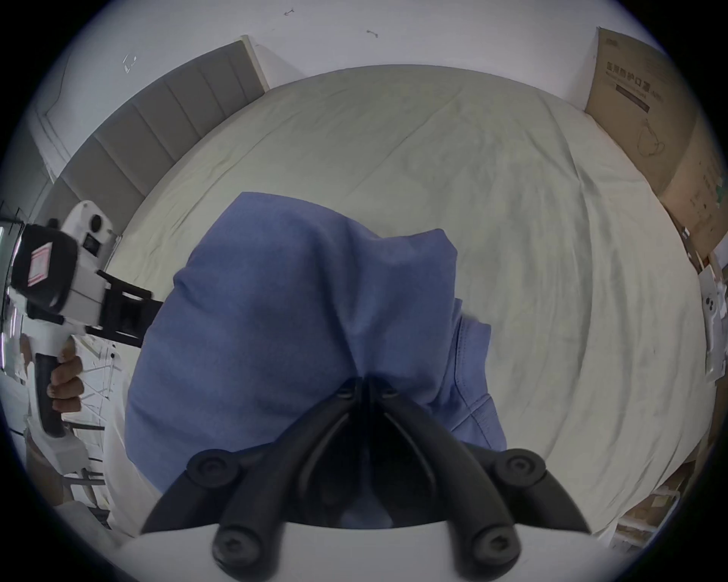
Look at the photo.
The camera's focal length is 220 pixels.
Q: Checking: how far is point x=495, y=313 from my camera right now?
A: Approximately 11.8 cm.
Q: How far away from the viewer does point x=520, y=149 sit?
A: Close to 18.4 cm.
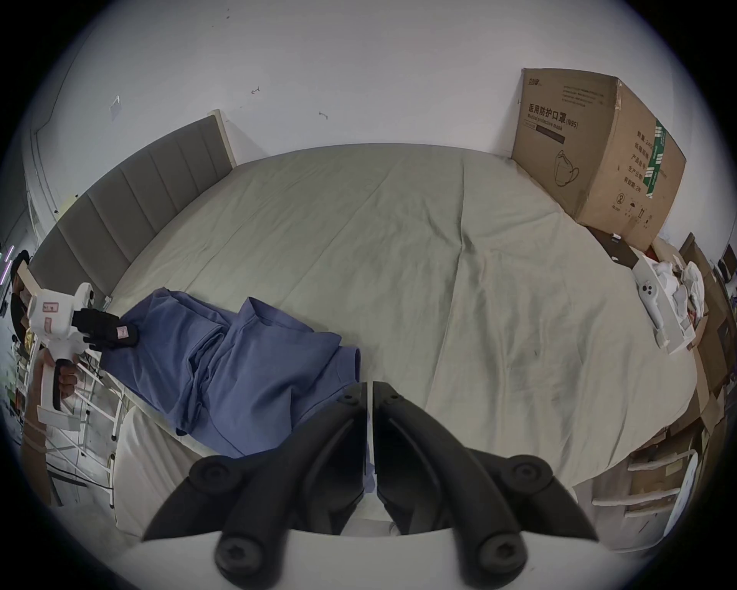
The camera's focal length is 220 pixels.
Q: Checking: how far is point x=313, y=334 from my camera right now?
A: Approximately 24.5 cm.
Q: How far away from the viewer does point x=182, y=220 sit?
A: Close to 58.4 cm.
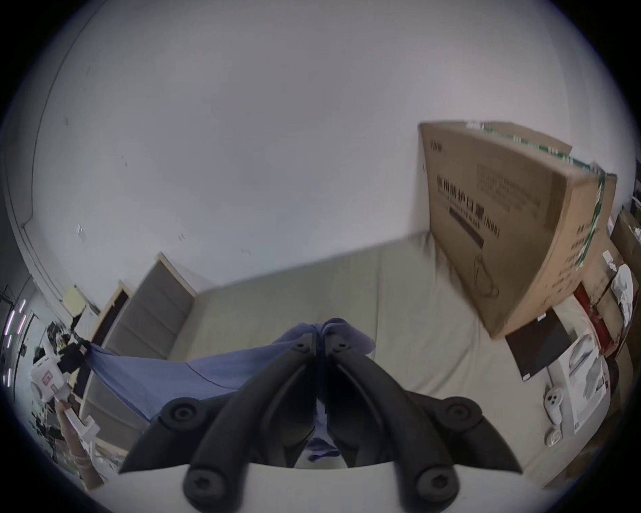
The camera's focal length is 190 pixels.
Q: Checking: how far is point x=296, y=168 from my camera right now?
A: Approximately 70.4 cm.
Q: How far away from the viewer does point x=287, y=265 sit?
A: Close to 100.6 cm.
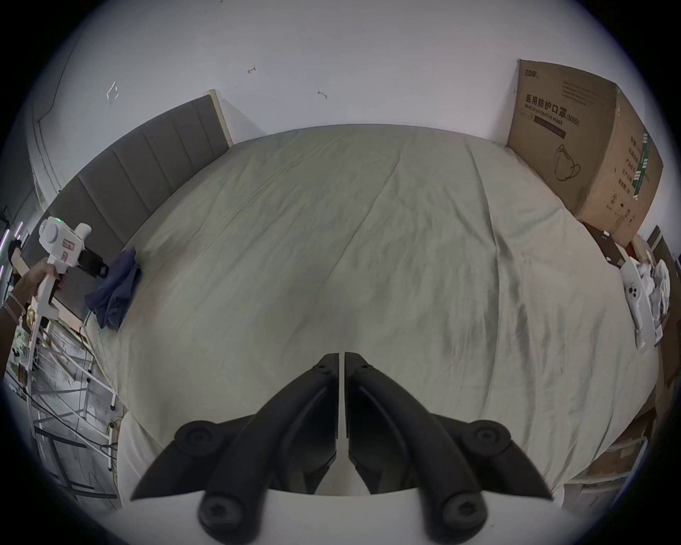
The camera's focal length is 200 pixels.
Q: Checking: how far is point x=194, y=320 from my camera right now?
A: Approximately 23.6 cm.
Q: How far away from the viewer does point x=310, y=323 sit?
A: Close to 22.2 cm.
